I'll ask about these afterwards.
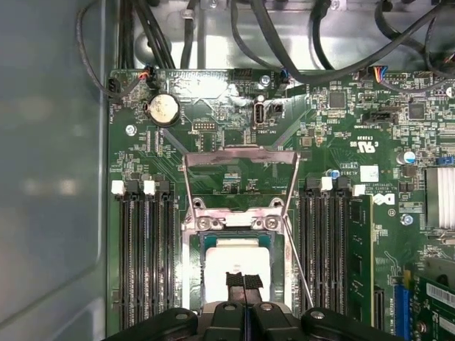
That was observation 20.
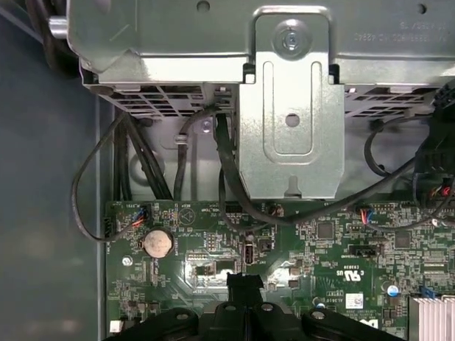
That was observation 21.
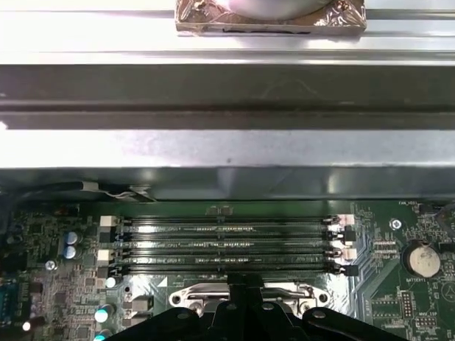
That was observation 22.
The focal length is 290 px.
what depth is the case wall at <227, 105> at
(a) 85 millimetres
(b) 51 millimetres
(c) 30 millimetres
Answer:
(b) 51 millimetres
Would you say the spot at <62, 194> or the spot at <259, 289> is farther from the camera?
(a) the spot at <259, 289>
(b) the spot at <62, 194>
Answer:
(b) the spot at <62, 194>
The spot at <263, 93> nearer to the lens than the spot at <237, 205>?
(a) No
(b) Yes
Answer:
(b) Yes
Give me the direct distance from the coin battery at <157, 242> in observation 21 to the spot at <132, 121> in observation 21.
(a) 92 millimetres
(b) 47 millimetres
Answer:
(a) 92 millimetres
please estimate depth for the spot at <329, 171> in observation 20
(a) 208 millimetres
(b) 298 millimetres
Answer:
(a) 208 millimetres
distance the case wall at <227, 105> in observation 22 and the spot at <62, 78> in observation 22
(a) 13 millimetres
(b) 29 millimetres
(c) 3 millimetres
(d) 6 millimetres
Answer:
(b) 29 millimetres
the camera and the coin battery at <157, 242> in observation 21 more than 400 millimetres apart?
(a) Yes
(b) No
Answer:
(b) No
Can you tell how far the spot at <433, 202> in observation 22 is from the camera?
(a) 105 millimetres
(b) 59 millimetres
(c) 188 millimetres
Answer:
(c) 188 millimetres
